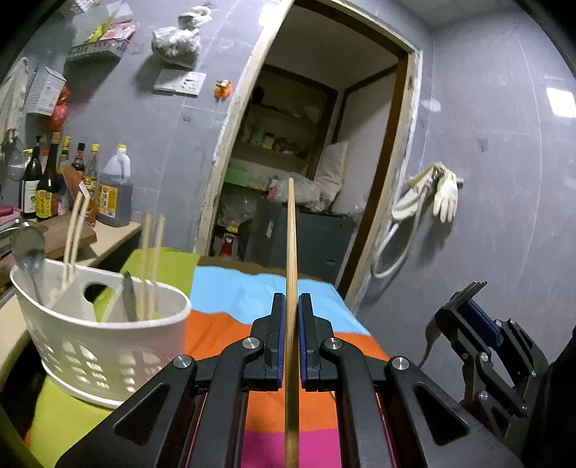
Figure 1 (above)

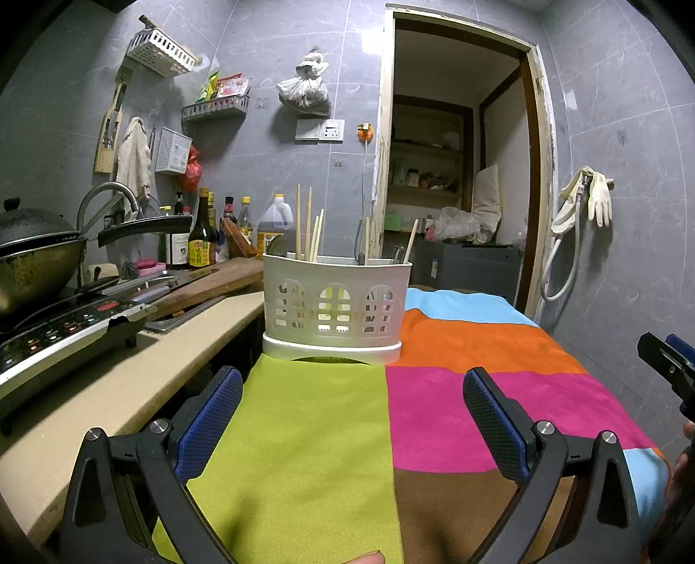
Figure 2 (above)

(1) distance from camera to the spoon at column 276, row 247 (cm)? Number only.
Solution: 33.6
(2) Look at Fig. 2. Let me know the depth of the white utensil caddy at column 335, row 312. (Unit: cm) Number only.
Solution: 31.5
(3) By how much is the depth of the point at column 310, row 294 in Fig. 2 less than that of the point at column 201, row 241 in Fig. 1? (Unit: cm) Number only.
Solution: 42.4
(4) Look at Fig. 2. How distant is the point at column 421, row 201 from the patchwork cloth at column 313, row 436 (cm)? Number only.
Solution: 221.7
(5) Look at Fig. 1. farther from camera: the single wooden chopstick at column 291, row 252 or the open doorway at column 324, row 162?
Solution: open doorway
